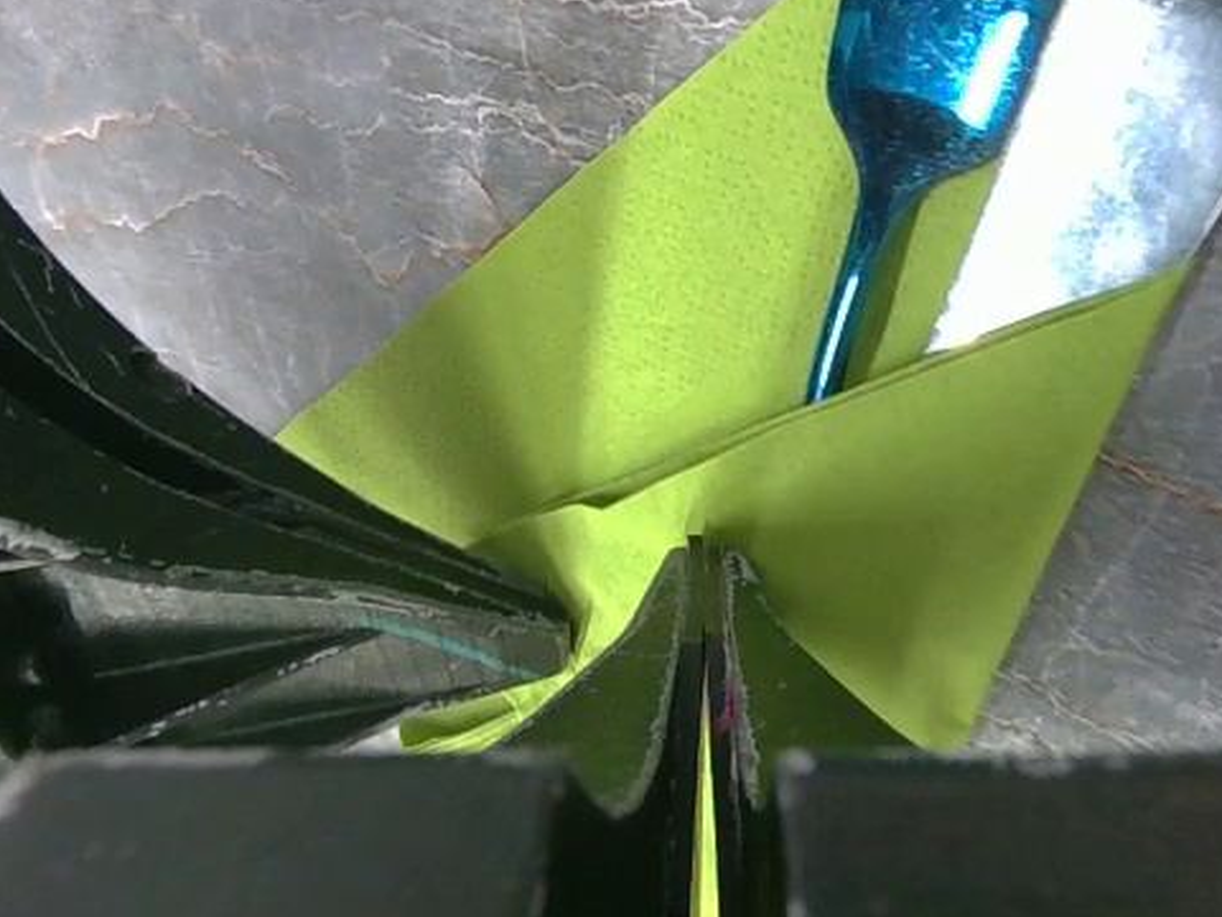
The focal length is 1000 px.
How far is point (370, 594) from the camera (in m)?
0.153
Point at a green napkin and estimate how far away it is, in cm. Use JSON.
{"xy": [586, 408], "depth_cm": 16.1}
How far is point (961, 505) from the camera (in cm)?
12.6
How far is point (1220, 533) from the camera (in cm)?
11.1
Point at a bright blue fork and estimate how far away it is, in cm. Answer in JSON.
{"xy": [938, 39], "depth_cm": 10.4}
